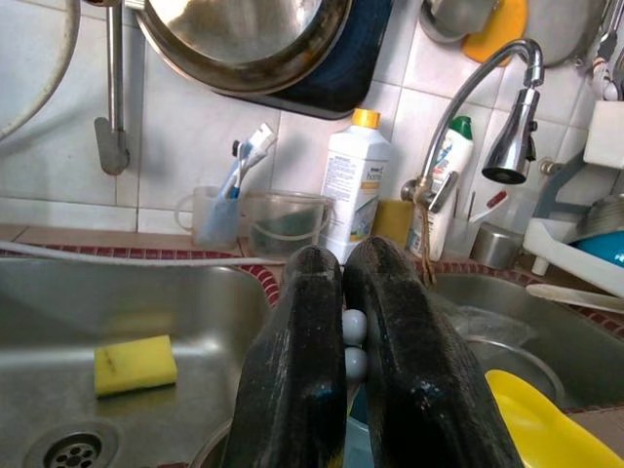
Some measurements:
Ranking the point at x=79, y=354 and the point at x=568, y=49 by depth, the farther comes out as the point at x=568, y=49.
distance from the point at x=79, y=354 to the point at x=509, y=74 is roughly 81 centimeters
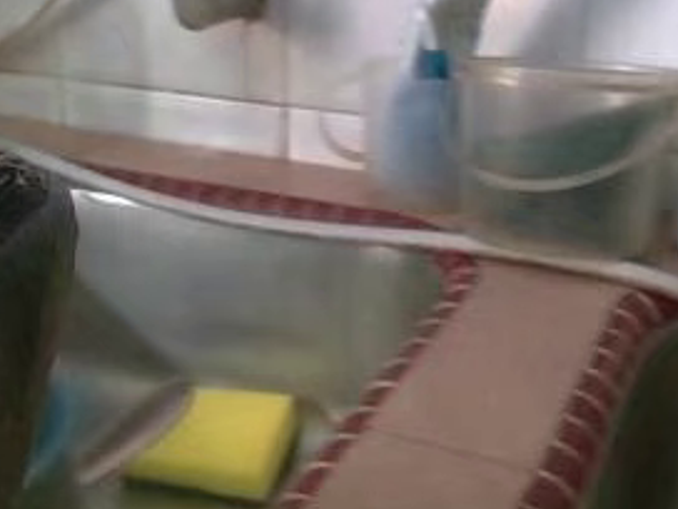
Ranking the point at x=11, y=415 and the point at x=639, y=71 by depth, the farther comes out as the point at x=639, y=71.
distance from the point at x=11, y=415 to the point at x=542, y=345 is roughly 37 centimeters
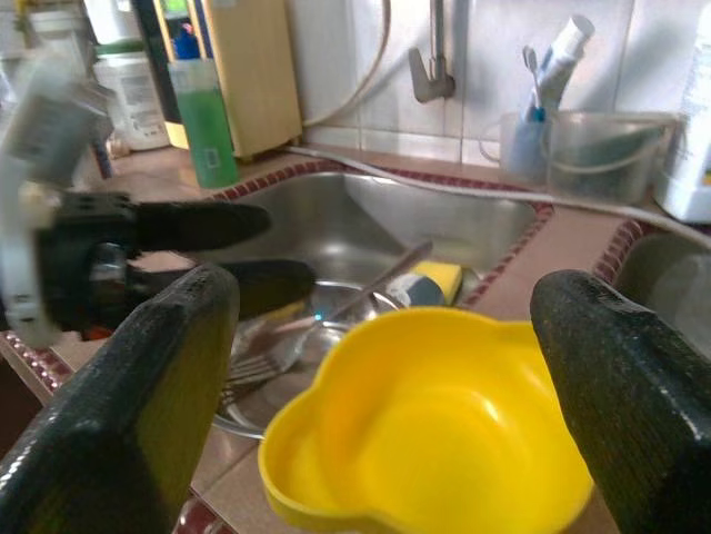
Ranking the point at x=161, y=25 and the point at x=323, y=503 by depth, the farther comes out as the point at x=161, y=25.
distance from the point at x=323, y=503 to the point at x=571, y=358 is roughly 12 centimeters
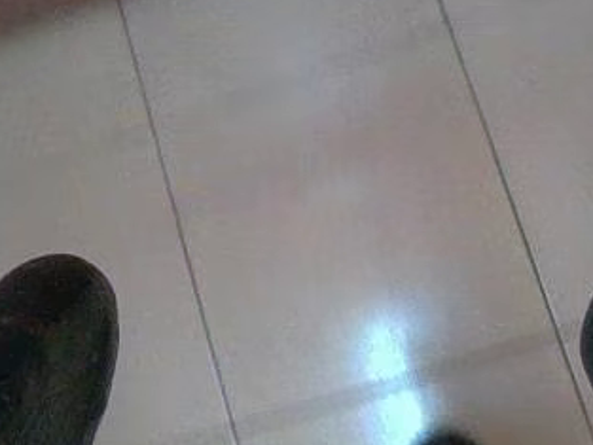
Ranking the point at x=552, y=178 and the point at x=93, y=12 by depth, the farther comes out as the point at x=93, y=12.
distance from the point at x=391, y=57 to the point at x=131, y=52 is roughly 25 centimeters
